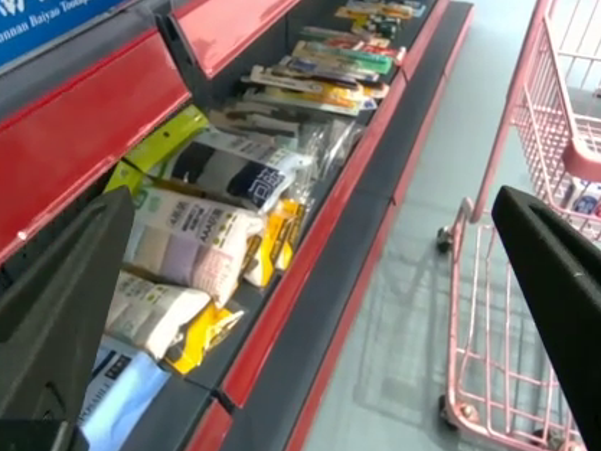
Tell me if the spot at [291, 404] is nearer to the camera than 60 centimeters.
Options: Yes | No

No

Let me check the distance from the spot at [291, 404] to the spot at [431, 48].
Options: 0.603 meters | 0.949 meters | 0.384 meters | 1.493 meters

1.493 meters

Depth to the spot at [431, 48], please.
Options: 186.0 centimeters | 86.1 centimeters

186.0 centimeters

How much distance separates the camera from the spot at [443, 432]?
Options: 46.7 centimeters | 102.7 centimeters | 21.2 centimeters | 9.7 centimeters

102.7 centimeters

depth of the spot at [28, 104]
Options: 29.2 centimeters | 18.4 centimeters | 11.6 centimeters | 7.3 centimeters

18.4 centimeters

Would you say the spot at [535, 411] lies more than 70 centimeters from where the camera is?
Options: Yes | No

Yes

